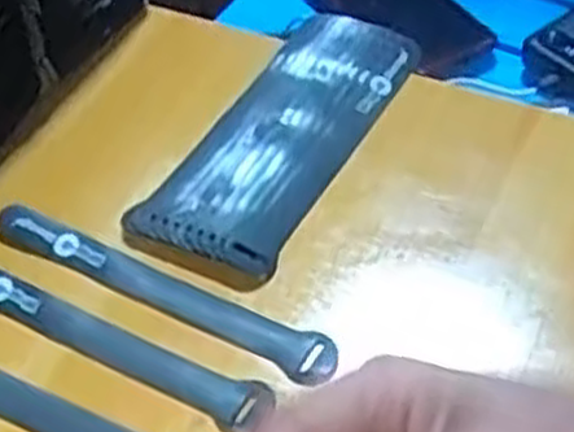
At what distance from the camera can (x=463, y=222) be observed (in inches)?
21.46

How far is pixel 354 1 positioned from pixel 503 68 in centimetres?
18.3

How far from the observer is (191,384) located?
0.468 m

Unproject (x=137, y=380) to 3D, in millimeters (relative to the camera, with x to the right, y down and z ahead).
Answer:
(-71, 79, 474)

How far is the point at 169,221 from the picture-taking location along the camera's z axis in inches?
21.05

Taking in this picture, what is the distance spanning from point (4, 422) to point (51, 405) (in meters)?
0.022

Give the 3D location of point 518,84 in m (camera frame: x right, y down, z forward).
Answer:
(0.182, -0.103, 0.768)

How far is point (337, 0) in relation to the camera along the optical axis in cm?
89.6

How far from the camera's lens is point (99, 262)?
533 millimetres

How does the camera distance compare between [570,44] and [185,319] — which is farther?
[570,44]

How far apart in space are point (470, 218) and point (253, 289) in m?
0.132

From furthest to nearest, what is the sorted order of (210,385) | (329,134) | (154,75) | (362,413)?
(154,75) → (329,134) → (210,385) → (362,413)

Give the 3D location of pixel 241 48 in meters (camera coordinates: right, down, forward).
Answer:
(-0.032, -0.119, 0.711)

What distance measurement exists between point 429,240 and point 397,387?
11.87 inches

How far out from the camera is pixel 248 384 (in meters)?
0.462

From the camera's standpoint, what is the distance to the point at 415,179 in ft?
1.798

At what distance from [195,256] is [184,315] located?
0.033 metres

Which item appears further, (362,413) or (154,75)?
(154,75)

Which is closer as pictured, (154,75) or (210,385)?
(210,385)

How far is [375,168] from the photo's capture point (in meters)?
0.544

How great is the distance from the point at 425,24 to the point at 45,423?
56.1 centimetres

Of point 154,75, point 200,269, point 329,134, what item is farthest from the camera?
point 154,75

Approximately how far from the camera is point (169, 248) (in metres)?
0.523
